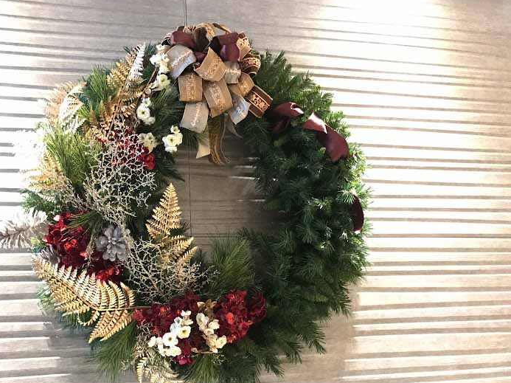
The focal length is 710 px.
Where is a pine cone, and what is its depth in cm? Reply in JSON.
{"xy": [21, 230], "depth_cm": 143.8}
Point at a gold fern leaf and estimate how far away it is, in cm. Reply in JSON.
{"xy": [88, 297], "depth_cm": 137.1}
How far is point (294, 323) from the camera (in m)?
1.53
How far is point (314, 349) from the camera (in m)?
1.69
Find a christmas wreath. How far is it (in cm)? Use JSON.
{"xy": [143, 227], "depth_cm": 149.3}
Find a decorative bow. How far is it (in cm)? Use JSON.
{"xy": [214, 82], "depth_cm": 150.9}
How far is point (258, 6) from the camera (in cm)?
176.4
